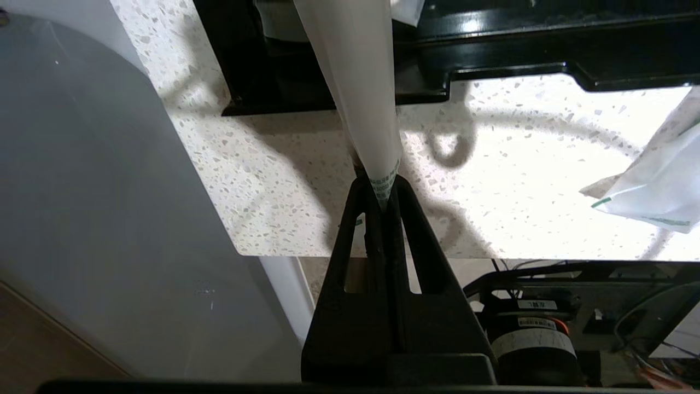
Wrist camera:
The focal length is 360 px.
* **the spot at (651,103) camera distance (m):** 0.167
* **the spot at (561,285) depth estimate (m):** 0.381
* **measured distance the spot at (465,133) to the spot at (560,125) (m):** 0.046
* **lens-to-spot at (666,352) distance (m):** 0.438
